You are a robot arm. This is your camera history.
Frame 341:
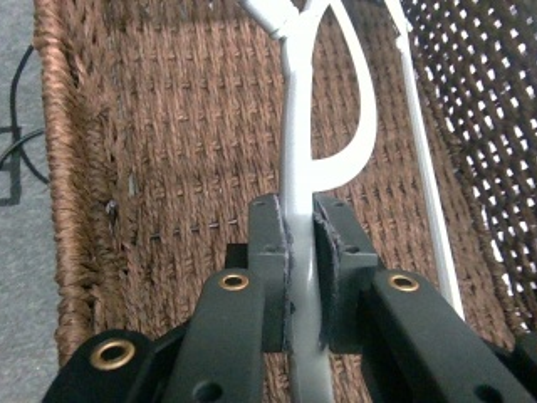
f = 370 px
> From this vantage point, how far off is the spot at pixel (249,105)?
Looks like 26.2 cm.
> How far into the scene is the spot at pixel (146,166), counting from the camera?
23.1 cm from the camera.
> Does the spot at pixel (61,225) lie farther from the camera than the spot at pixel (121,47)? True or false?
False.
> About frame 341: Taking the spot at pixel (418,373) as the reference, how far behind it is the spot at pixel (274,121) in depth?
by 20.9 cm
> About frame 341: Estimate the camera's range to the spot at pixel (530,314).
Approximately 24.4 cm.
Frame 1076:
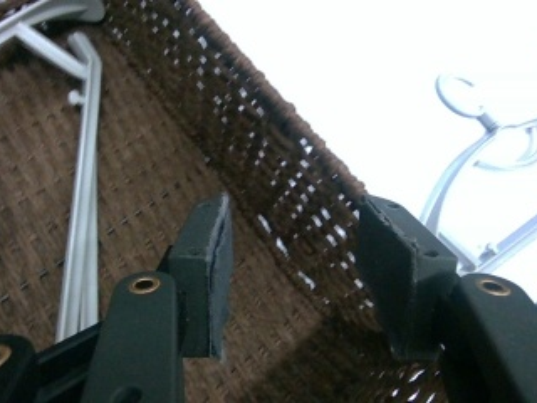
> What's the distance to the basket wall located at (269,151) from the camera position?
20.8 cm, roughly.
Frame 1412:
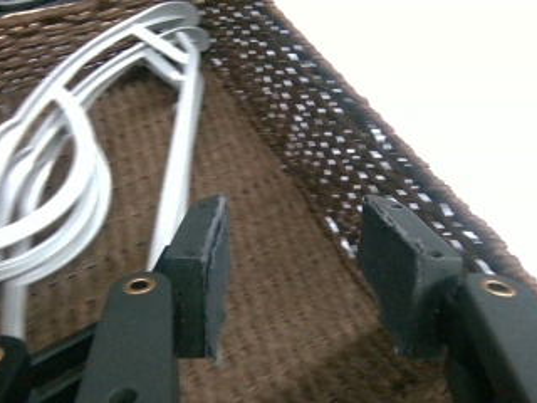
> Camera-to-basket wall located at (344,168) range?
Estimated at 24.5 cm.
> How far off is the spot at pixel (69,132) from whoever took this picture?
About 24.5 cm from the camera.
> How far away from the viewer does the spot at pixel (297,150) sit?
That's 29.1 cm.
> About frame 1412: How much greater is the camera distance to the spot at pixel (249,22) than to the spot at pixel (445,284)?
Roughly 20.5 cm farther from the camera.
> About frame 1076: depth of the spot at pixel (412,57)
41.0 cm or so.
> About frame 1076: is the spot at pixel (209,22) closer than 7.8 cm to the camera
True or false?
False.
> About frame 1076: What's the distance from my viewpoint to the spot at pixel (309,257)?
Approximately 23.5 cm.
